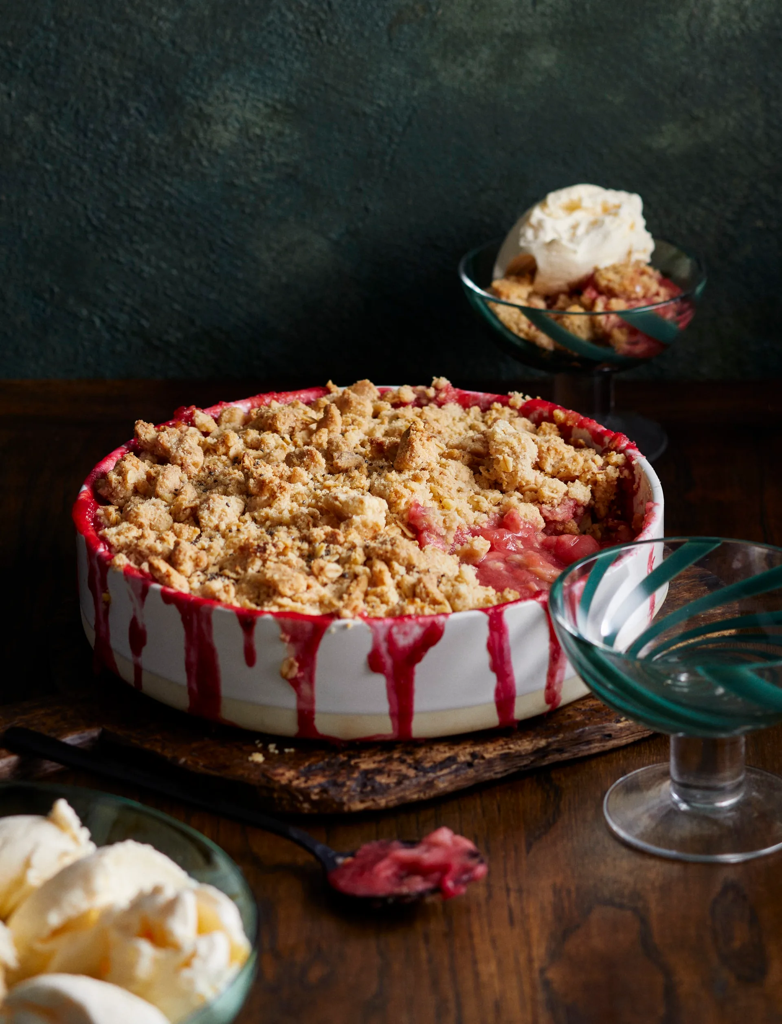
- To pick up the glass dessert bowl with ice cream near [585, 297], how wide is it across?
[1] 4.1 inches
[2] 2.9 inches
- [1]
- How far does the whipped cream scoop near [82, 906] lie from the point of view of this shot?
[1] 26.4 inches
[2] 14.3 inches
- [1]
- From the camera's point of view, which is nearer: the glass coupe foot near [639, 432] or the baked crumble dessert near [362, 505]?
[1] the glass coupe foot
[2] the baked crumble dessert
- [2]
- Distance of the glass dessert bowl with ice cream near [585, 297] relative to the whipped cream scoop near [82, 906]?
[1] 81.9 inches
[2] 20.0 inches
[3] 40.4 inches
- [2]
